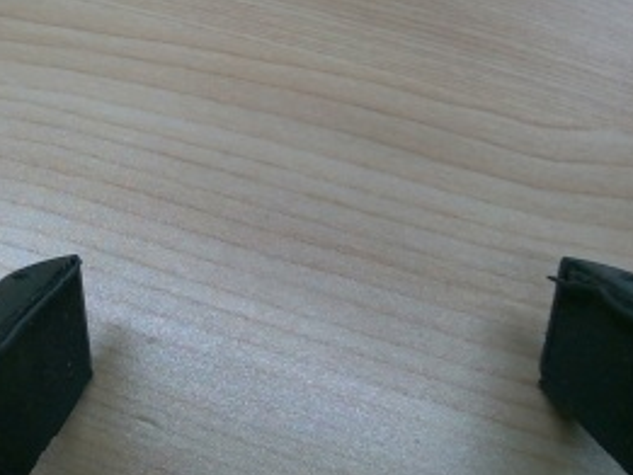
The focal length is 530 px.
The distance from the camera to the spot at 544,102 comes out to 138 mm.
From where the picture was taken, the spot at 617,262 is about 118 mm away.
The 3D distance between the spot at 139,253 and the spot at 544,102 comes to 105 mm.
In this image, the depth of the spot at 137,464 is roughly 90 mm.
